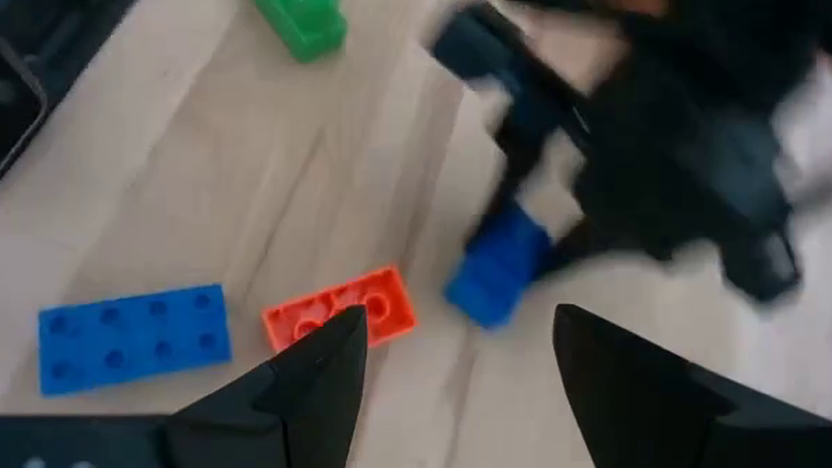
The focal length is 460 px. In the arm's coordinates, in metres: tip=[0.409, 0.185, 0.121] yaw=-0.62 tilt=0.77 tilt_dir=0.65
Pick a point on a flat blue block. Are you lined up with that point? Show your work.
Flat blue block: at (132, 335)
Where the gripper would land if lowered straight down: (369, 372)
Offset right in the picture ≈ -0.096 m
Offset up in the picture ≈ 0.007 m
Picture right, in the arm's axes = (cos(yaw), sin(yaw)) = (cos(-0.62), sin(-0.62)) = (0.814, -0.581)
Picture up, in the arm's axes = (-sin(yaw), cos(yaw)) = (0.581, 0.814)
Move = offset right × picture right + offset up × picture up = -0.096 × (0.814, -0.581) + 0.007 × (0.581, 0.814) = (-0.074, 0.061) m
Goal = tip + move = (0.409, 0.185) + (-0.074, 0.061) = (0.335, 0.246) m
Length of the move = √((-0.074)² + 0.061²) = 0.096 m
Lined up (within 0.02 m)? 0.096 ≥ 0.02, so no
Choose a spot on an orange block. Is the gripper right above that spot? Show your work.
Orange block: at (392, 311)
Where the gripper would land if lowered straight down: (369, 372)
Offset right in the picture ≈ 0.006 m
Offset up in the picture ≈ 0.025 m
Picture right, in the arm's axes = (cos(yaw), sin(yaw)) = (cos(-0.62), sin(-0.62)) = (0.814, -0.581)
Picture up, in the arm's axes = (-sin(yaw), cos(yaw)) = (0.581, 0.814)
Move = offset right × picture right + offset up × picture up = 0.006 × (0.814, -0.581) + 0.025 × (0.581, 0.814) = (0.019, 0.017) m
Goal = tip + move = (0.409, 0.185) + (0.019, 0.017) = (0.428, 0.202) m
Length of the move = √(0.019² + 0.017²) = 0.025 m
Lined up (within 0.02 m)? 0.025 ≥ 0.02, so no
